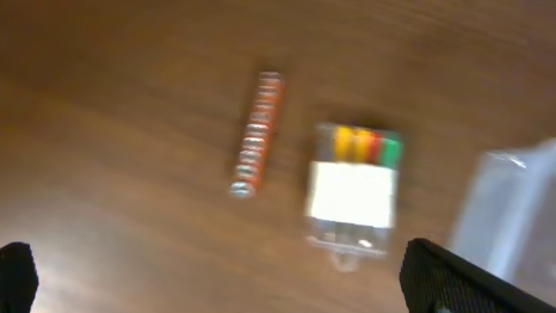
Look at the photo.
* **the container at column 550, row 241 forward offset from the gripper tips along the tool axis:** 0.187 m.
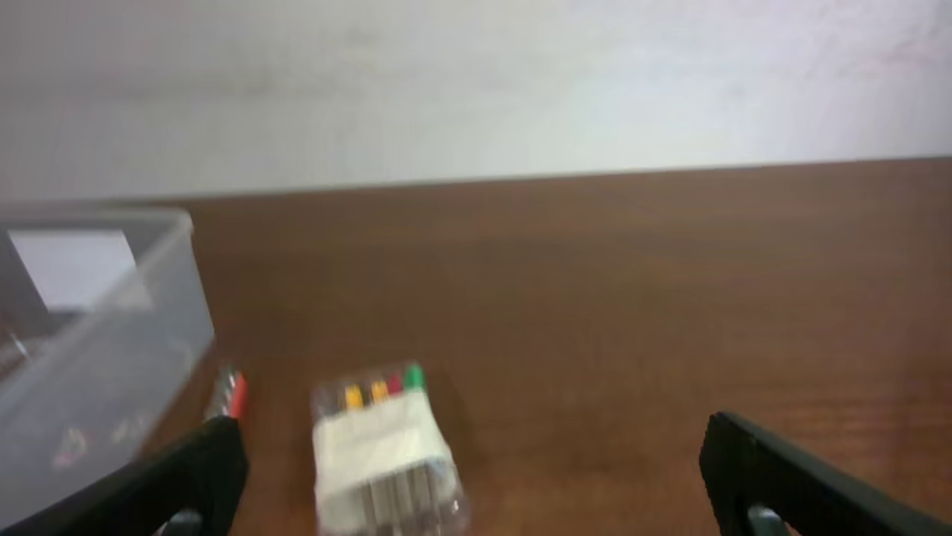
* **the container at column 388, row 489 forward offset from the gripper tips along the tool axis:** 0.090 m.
